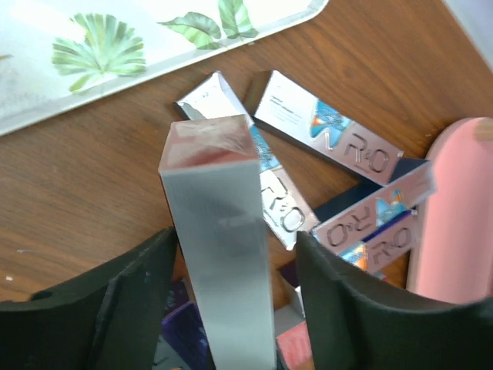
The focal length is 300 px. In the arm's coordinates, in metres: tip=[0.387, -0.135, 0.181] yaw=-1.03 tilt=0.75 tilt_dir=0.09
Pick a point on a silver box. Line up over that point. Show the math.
Silver box: pixel (209, 163)
Spot straight below the gripper: (234, 237)
Gap right in the image ≈ -0.018 m
Gap up in the image ≈ 0.039 m
Image right, in the arm's axes = (cos(yaw), sin(yaw)) = (cos(-1.03), sin(-1.03)) = (0.515, -0.857)
Image up, in the arm's axes = (-sin(yaw), cos(yaw)) = (0.857, 0.515)
Move = gap right · image right + gap up · image up = -0.018 · (0.515, -0.857) + 0.039 · (0.857, 0.515) = (0.024, 0.036) m
Target = tip + move = (0.387, -0.135) + (0.024, 0.036) = (0.411, -0.099) m
Length of the move = √(0.024² + 0.036²) = 0.043 m
Lined up to begin with (within 0.02 m)? 0.043 ≥ 0.02, so no
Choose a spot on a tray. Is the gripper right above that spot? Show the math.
Tray: pixel (71, 53)
Spot straight below the gripper: (234, 237)
Gap right in the image ≈ -0.083 m
Gap up in the image ≈ 0.112 m
Image right, in the arm's axes = (cos(yaw), sin(yaw)) = (cos(-1.03), sin(-1.03)) = (0.515, -0.857)
Image up, in the arm's axes = (-sin(yaw), cos(yaw)) = (0.857, 0.515)
Move = gap right · image right + gap up · image up = -0.083 · (0.515, -0.857) + 0.112 · (0.857, 0.515) = (0.053, 0.129) m
Target = tip + move = (0.387, -0.135) + (0.053, 0.129) = (0.440, -0.006) m
Length of the move = √(0.053² + 0.129²) = 0.139 m
Lined up (within 0.02 m)? 0.139 ≥ 0.02, so no
